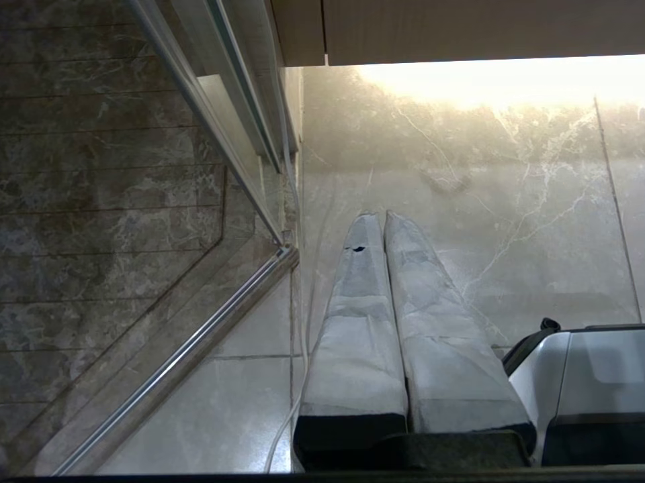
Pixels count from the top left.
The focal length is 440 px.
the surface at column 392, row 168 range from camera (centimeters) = 80
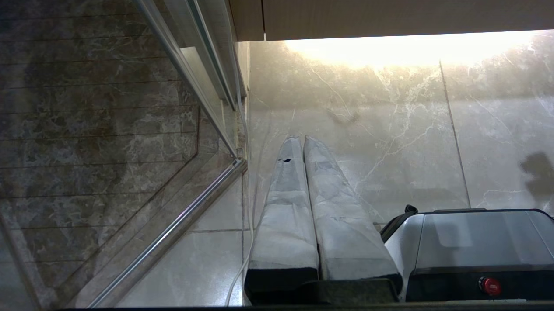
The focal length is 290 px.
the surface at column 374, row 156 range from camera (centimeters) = 76
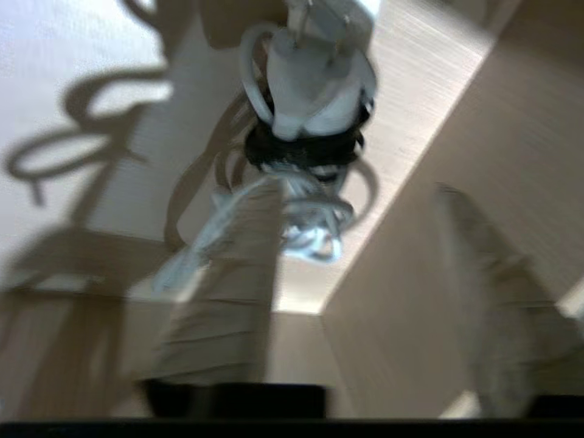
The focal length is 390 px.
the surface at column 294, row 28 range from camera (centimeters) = 13
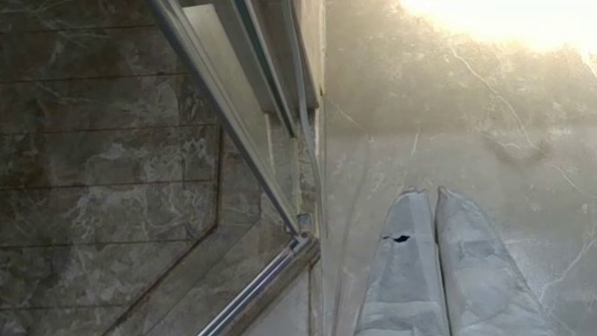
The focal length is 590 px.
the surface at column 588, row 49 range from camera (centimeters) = 81
